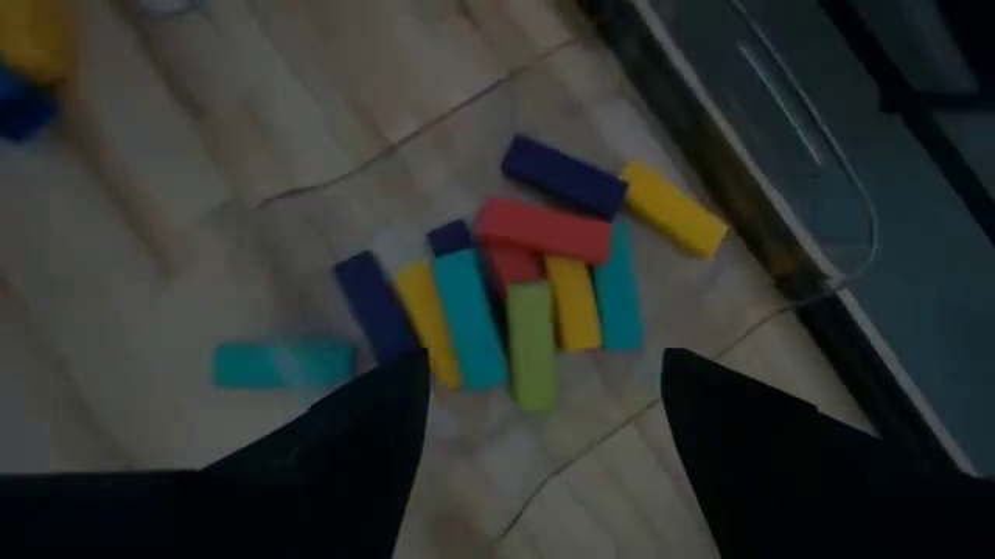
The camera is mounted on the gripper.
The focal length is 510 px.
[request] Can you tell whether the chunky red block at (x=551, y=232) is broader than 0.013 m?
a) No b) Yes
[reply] b) Yes
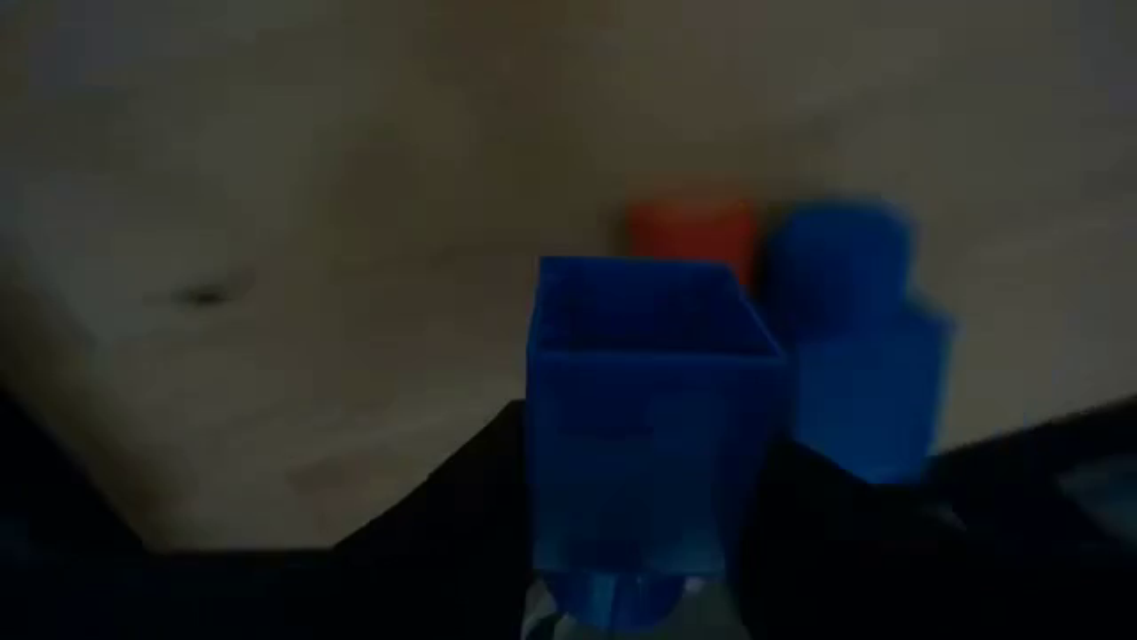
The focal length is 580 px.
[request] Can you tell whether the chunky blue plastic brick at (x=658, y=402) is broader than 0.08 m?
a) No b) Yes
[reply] a) No
